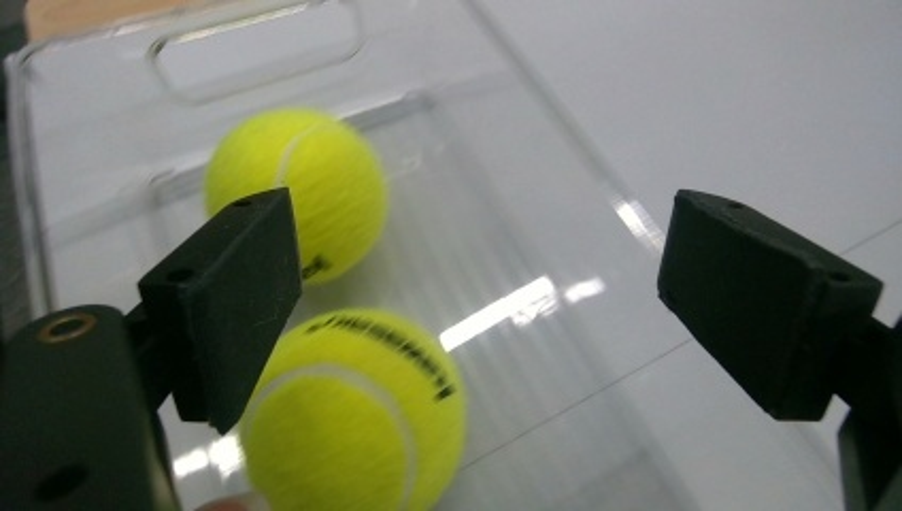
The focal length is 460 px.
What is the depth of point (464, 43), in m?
0.280
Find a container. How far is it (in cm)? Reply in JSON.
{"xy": [615, 424], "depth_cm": 18.0}
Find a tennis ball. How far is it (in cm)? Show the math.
Position in the image: (296, 150)
Edge pixels: (228, 134), (377, 238)
Size in pixels = √((377 - 228)² + (238 - 134)²) = 182 px
Physical size ≈ 6.3 cm
Distance from the camera = focal length × physical size / size in pixels = 460 × 6.3 / 182 = 15.9 cm
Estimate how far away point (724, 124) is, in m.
0.258
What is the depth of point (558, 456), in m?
0.173
